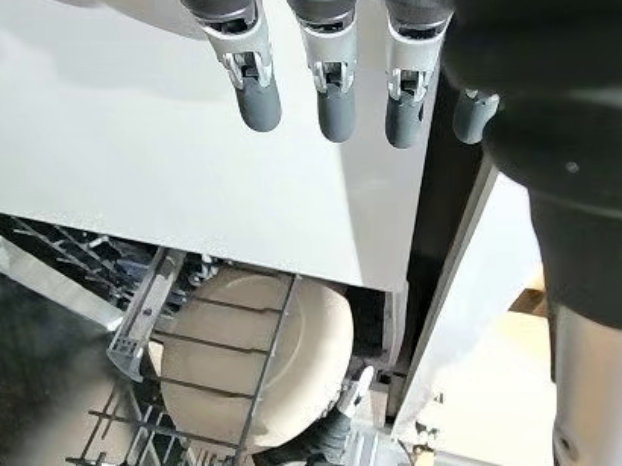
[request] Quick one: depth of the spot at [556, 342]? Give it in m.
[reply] 0.073 m
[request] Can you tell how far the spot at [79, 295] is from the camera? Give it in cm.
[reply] 68.0 cm
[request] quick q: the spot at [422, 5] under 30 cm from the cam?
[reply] yes
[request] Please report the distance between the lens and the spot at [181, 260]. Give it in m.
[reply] 0.420 m
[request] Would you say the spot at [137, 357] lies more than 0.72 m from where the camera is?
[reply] no
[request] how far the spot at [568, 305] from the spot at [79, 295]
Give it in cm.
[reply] 71.1 cm
